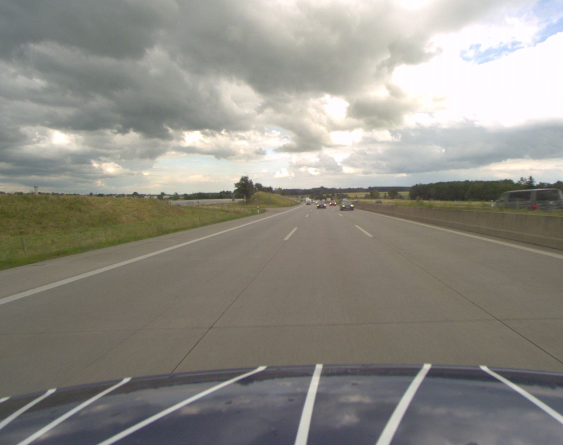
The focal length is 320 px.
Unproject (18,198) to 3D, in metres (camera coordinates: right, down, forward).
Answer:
(-29.19, -2.90, 40.07)

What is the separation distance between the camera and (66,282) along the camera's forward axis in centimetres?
802

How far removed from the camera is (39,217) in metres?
37.4

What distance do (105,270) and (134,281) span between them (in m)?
1.90

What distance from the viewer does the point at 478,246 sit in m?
9.71

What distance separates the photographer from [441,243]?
10.7 m

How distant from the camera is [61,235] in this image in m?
31.0

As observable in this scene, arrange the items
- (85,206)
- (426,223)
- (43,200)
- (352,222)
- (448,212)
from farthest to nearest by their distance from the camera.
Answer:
(85,206) → (43,200) → (352,222) → (426,223) → (448,212)

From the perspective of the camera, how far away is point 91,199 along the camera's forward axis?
50.3 meters

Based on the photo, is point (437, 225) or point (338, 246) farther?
point (437, 225)

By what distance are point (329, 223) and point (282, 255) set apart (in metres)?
12.7

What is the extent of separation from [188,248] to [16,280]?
4981 mm

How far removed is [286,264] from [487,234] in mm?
8369

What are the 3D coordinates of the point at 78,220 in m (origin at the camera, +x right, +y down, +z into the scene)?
(-23.17, -0.32, 40.74)

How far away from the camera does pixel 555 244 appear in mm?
7957

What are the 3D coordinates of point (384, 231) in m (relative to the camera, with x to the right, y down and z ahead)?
(5.29, 0.43, 15.55)

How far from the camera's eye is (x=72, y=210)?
43.4m

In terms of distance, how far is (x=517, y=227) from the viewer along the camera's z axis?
32.0 feet

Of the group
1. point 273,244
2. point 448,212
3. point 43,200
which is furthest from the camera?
point 43,200

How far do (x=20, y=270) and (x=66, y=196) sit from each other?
42.5 m

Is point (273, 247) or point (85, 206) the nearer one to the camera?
point (273, 247)

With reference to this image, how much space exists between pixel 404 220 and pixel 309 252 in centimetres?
1414

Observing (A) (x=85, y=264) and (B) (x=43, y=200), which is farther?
(B) (x=43, y=200)
